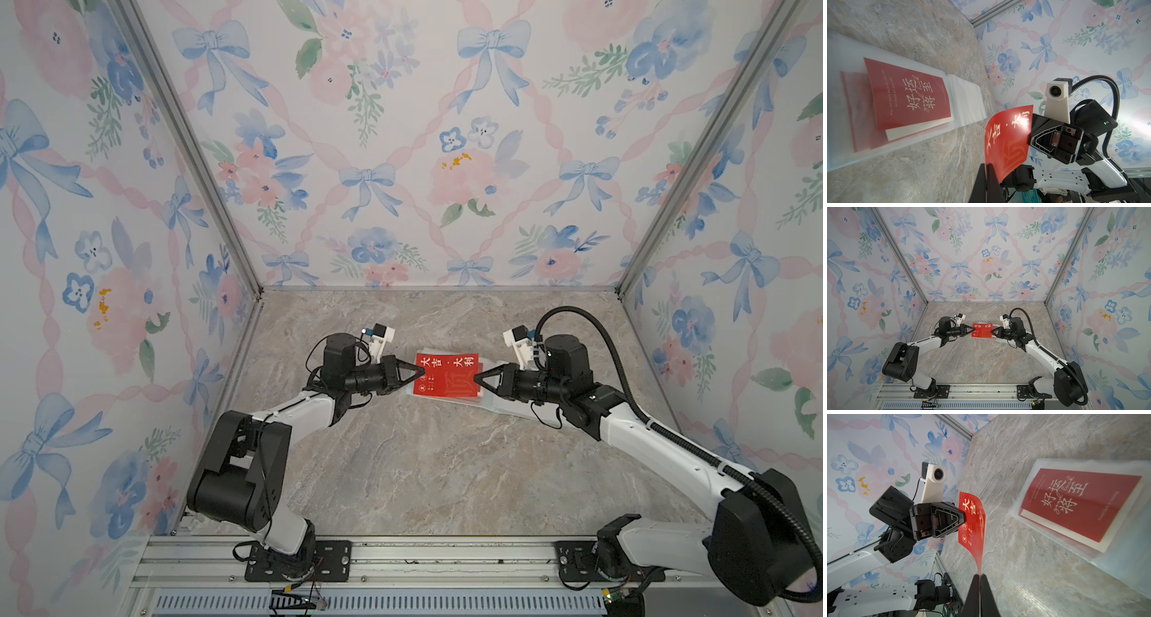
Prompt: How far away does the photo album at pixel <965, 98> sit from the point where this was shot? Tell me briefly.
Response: Depth: 37.8cm.

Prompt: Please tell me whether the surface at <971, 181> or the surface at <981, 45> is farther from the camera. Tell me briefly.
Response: The surface at <981, 45> is the farther one.

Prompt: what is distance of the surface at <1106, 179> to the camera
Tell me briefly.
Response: Its depth is about 34.7cm.

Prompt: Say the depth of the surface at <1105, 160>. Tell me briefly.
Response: It's about 31.6cm away.

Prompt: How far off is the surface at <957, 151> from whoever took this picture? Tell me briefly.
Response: Roughly 30.7cm.

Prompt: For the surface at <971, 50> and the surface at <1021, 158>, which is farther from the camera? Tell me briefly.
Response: The more distant is the surface at <971, 50>.

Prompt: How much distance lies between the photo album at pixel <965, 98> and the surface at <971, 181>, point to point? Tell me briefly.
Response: About 23.7cm.

